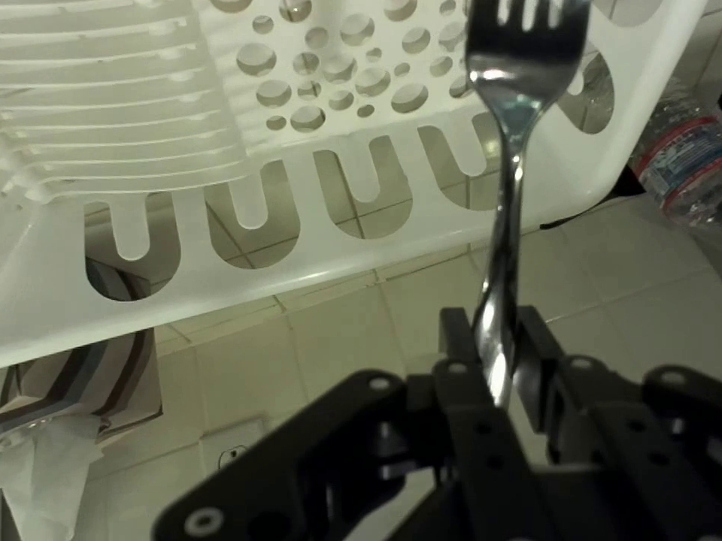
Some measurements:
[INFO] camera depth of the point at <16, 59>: 31.0 cm
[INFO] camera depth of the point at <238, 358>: 64.0 cm
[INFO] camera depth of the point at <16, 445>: 41.3 cm
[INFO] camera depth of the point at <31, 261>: 38.1 cm
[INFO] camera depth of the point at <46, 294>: 36.9 cm
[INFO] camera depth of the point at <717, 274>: 60.7 cm
